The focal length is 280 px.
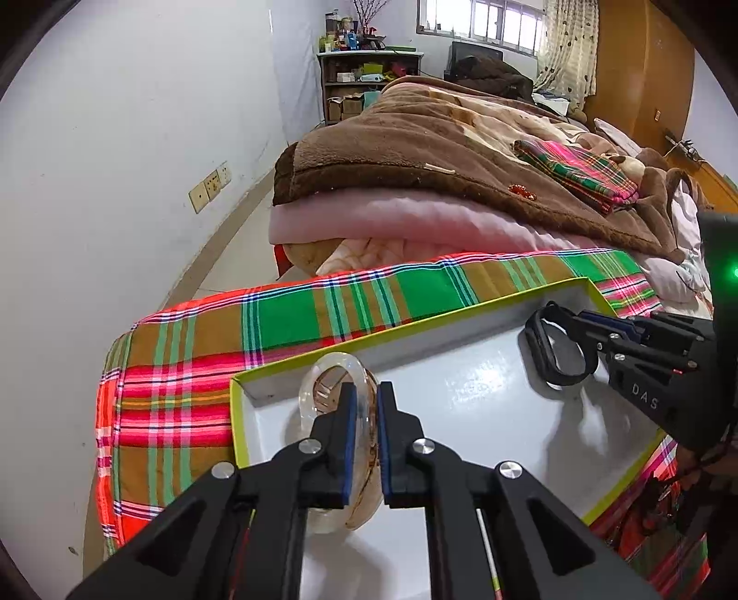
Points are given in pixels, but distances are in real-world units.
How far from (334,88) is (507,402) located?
2314 millimetres

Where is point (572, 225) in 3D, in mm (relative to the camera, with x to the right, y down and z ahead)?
(317, -140, 332)

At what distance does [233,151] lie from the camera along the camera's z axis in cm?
94.0

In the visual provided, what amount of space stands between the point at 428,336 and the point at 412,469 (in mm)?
108

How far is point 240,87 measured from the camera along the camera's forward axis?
81.7 cm

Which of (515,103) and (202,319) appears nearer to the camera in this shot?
(202,319)

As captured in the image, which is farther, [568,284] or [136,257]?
[136,257]

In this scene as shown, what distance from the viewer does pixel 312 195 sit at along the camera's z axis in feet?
1.10

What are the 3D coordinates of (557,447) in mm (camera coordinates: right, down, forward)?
(126, 86, 140)

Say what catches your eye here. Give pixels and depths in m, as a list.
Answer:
- white tray (461, 379): 0.174 m

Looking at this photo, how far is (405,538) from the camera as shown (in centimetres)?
11.8

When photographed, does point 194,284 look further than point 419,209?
Yes

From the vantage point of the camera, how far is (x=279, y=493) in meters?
0.06

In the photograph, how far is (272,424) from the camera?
159mm

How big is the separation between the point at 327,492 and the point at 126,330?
2.853ft

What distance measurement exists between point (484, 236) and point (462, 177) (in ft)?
0.28

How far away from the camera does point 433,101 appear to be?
62.8cm

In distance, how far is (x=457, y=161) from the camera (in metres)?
0.35
